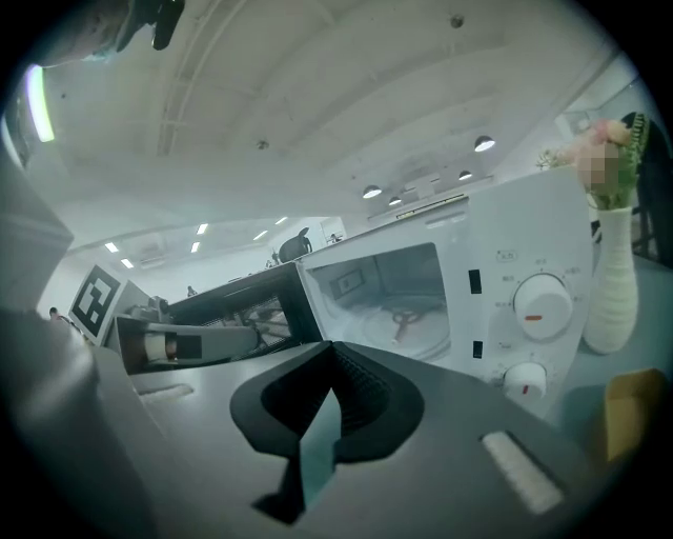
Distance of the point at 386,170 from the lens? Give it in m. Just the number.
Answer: 3.946
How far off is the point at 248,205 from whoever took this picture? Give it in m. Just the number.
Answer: 2.741
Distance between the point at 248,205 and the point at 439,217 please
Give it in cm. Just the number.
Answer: 332.5
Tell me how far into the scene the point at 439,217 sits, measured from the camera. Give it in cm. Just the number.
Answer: 12.5
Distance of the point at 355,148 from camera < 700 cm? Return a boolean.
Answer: true
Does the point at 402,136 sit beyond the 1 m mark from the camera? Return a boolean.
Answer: true
